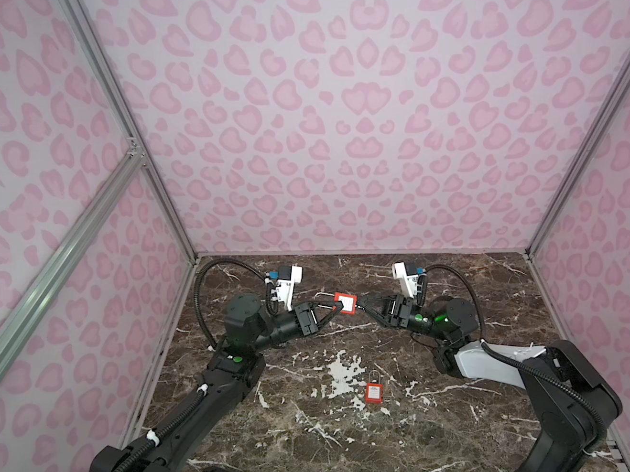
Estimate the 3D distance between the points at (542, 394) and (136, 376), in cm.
96.6
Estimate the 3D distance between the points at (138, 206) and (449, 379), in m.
0.960
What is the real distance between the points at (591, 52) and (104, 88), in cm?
110.9
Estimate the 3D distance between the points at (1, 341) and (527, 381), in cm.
80.4
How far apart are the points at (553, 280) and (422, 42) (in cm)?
82.1
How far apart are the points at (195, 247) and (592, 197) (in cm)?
123.4
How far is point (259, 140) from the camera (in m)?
0.963
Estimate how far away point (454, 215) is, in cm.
115.8
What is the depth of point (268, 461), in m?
0.814
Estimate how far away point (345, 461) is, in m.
0.813
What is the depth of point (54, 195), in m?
0.703
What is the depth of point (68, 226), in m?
0.738
